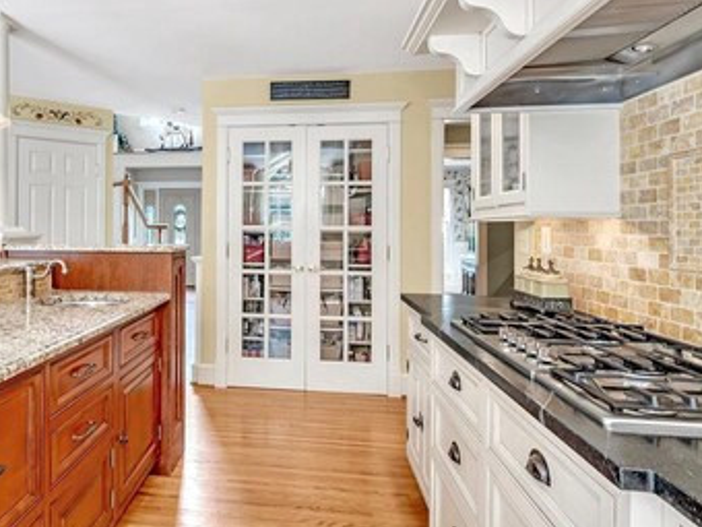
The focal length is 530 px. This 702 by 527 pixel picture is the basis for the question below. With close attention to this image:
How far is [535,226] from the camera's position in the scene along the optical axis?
290cm

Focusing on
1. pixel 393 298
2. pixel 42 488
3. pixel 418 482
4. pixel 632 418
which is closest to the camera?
pixel 632 418

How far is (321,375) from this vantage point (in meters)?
4.13

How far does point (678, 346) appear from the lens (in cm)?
176

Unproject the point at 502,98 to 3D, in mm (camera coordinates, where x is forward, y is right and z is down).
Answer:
(1924, 480, -571)

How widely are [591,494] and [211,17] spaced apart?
2.80 metres

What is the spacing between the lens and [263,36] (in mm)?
3186

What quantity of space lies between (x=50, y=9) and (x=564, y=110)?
2553mm

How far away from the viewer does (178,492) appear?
2.39 metres

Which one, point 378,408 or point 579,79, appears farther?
point 378,408

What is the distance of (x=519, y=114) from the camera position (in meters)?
2.23

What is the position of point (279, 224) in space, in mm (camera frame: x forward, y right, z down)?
(4051, -590, -314)

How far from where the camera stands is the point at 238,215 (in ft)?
13.1

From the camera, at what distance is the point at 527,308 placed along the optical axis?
2398mm

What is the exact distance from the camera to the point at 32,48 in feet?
9.94

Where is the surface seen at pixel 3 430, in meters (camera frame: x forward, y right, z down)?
(1.13, -0.83, 0.40)

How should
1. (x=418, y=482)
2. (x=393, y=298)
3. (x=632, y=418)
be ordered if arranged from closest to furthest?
(x=632, y=418) → (x=418, y=482) → (x=393, y=298)

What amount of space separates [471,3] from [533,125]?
693mm

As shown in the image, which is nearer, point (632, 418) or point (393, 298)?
point (632, 418)

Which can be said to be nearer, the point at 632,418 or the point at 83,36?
the point at 632,418

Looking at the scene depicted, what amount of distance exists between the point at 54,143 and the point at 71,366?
146 inches

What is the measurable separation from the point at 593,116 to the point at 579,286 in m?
0.71

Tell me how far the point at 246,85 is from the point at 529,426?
11.2 ft
